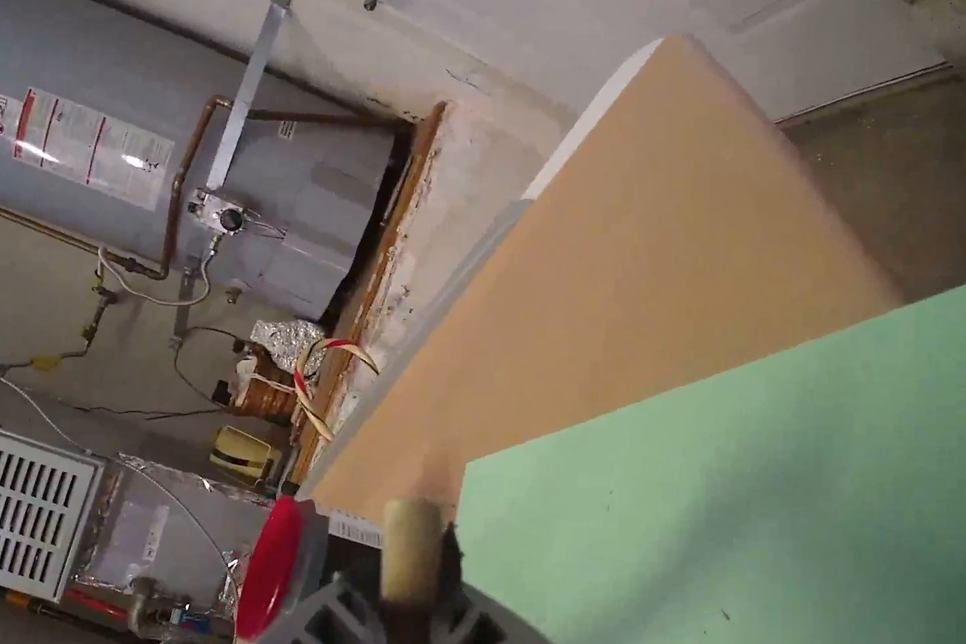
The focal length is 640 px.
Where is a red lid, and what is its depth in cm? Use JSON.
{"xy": [272, 561], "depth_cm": 28.1}
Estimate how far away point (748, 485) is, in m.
0.16
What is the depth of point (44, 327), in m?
2.04
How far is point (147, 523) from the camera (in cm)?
164.7
